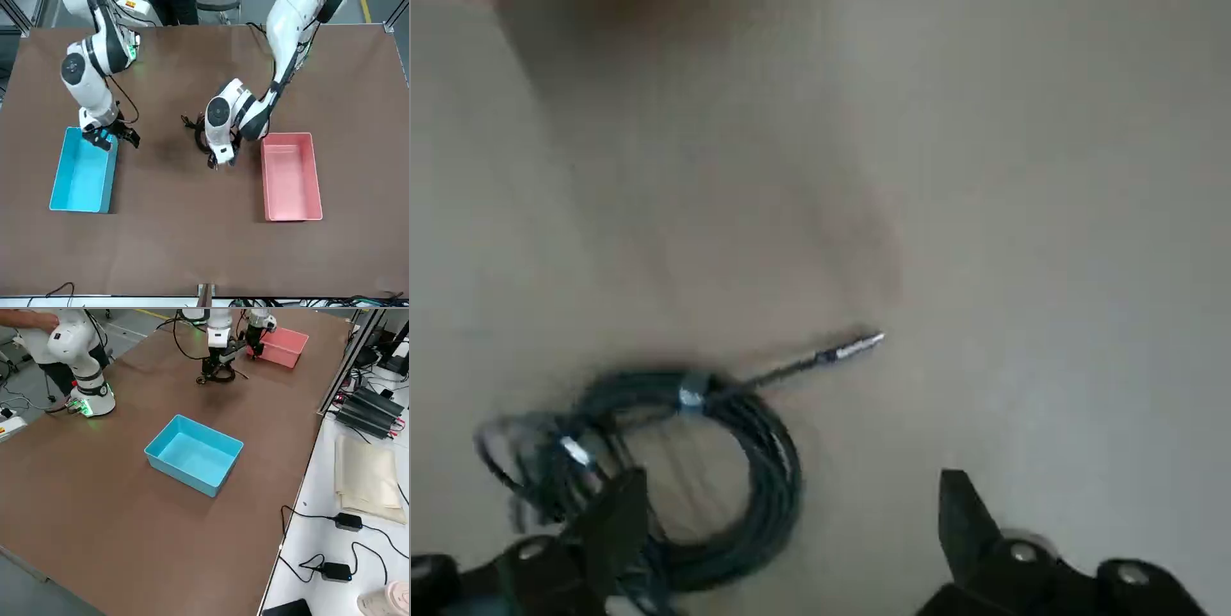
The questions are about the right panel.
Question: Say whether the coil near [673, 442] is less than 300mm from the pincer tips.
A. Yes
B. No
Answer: A.

